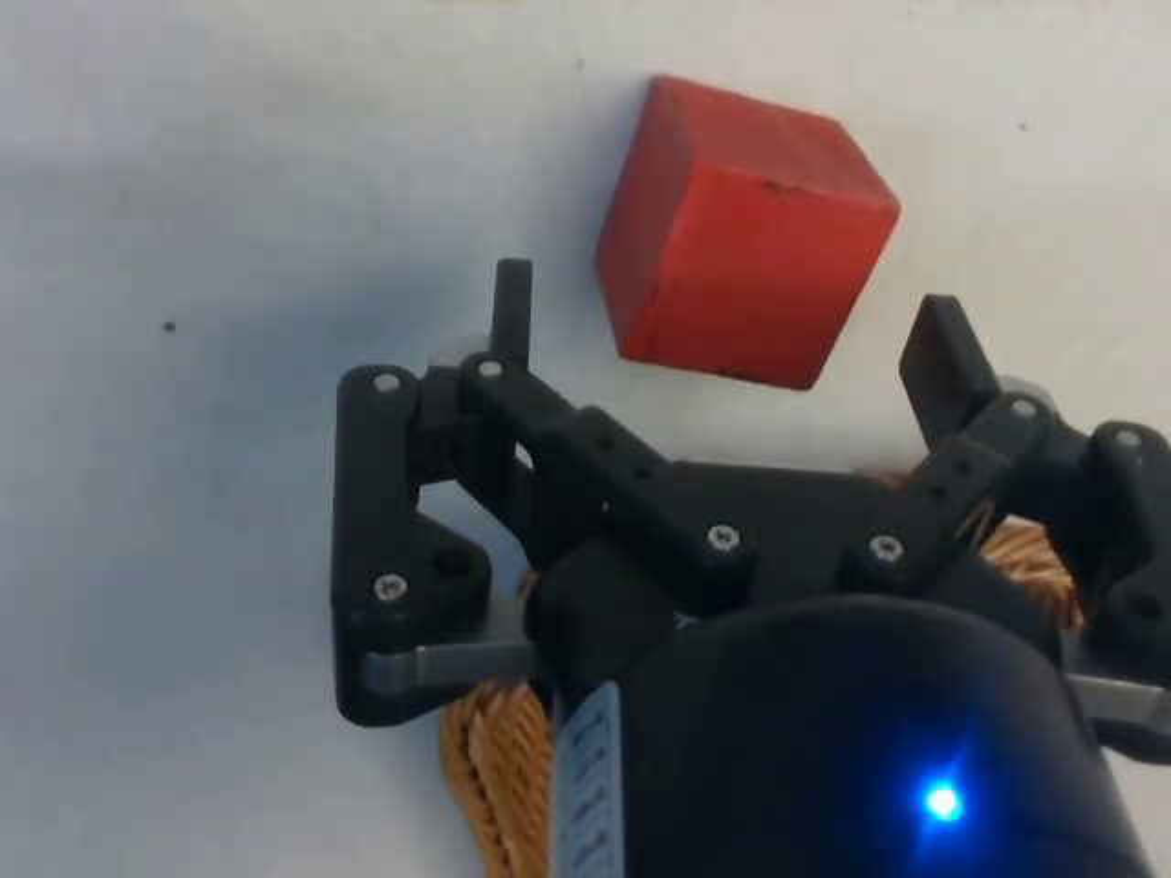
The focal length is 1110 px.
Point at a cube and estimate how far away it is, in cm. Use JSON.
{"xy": [747, 231], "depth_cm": 23.1}
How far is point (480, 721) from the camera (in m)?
0.30
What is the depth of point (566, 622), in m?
0.13
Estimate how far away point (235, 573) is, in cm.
33.9
